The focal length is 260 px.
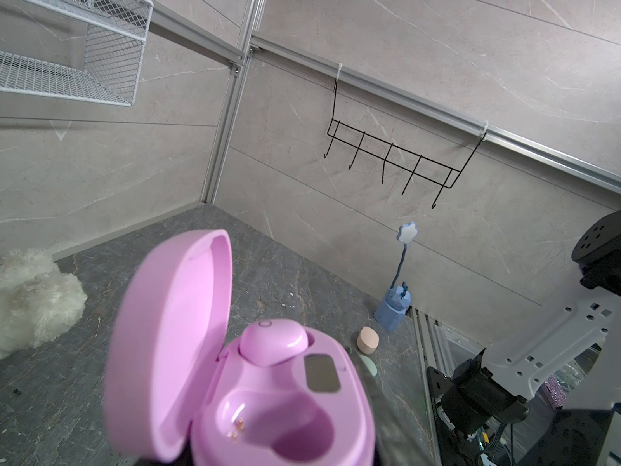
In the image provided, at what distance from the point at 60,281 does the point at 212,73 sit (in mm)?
586

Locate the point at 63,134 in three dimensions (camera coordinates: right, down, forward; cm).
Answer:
(-40.6, -15.1, 38.3)

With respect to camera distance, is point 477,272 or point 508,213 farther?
point 477,272

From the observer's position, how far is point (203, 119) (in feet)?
2.273

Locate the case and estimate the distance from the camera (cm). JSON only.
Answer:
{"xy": [172, 342], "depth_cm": 5.5}

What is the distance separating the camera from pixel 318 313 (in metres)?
0.620

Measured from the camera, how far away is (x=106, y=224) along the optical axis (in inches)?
21.17

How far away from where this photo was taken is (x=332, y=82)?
2.269 feet

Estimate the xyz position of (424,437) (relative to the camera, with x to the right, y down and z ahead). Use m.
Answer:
(0.035, 0.060, 0.089)

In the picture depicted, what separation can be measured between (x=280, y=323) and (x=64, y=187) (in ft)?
1.808

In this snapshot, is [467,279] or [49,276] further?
[467,279]

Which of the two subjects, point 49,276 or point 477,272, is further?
point 477,272

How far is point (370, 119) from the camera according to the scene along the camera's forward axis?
69.8cm

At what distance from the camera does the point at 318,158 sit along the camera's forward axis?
0.763 metres

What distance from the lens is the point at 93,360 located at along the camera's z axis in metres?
0.336

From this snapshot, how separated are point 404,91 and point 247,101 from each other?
43.6cm

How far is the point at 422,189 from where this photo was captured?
721 mm
